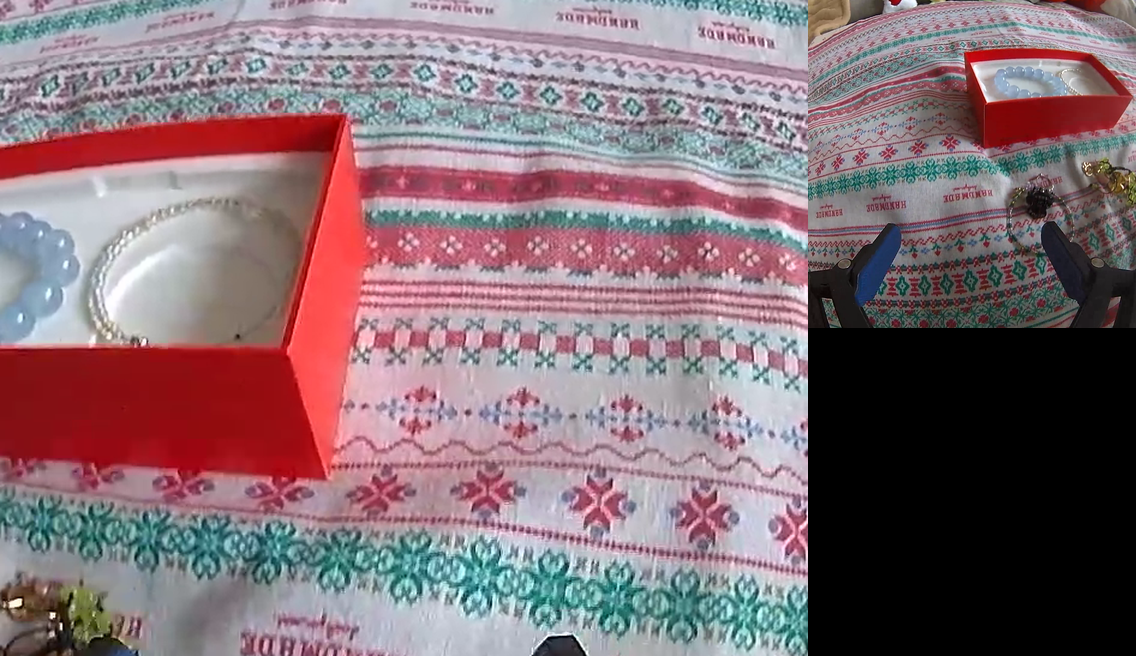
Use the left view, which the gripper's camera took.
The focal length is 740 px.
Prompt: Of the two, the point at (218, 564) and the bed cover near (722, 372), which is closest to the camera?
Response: The point at (218, 564) is closest.

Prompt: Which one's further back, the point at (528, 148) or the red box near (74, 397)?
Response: The point at (528, 148) is more distant.

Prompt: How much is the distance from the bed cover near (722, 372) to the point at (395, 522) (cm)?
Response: About 10.8 cm, straight-line.

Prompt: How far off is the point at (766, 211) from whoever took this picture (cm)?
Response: That's 24.9 cm.

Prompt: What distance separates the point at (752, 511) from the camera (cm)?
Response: Depth: 17.7 cm.

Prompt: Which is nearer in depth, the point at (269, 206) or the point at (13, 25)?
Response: The point at (269, 206), it seems.

